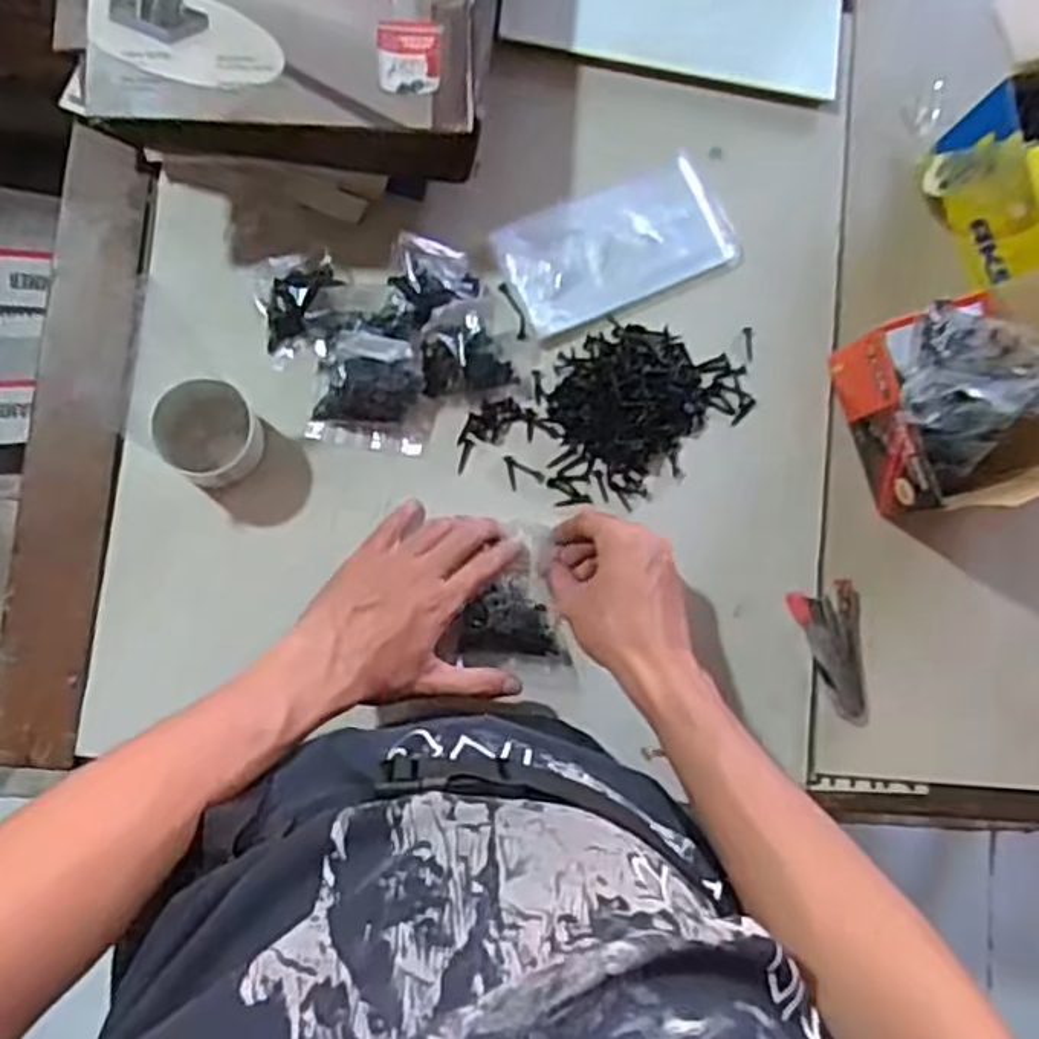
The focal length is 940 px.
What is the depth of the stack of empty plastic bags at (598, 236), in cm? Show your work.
Endpoints: (507, 292), (720, 206)
Real span ~ 15.8 cm
Apparent span = sqrt((720 - 507)**2 + (292 - 206)**2) = 230 px
Distance from the camera = focal length * real span / apparent span = 940 * 15.8 / 230 = 64.6 cm
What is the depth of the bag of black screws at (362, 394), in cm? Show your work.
Endpoints: (319, 382), (436, 408)
Real span ~ 7.8 cm
Apparent span = sqrt((436 - 319)**2 + (408 - 382)**2) = 120 px
Distance from the camera = focal length * real span / apparent span = 940 * 7.8 / 120 = 61.1 cm
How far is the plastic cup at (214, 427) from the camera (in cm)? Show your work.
Endpoints: (150, 434), (265, 434)
Real span ~ 7.2 cm
Apparent span = 265 - 150 = 115 px
Distance from the camera = focal length * real span / apparent span = 940 * 7.2 / 115 = 58.9 cm
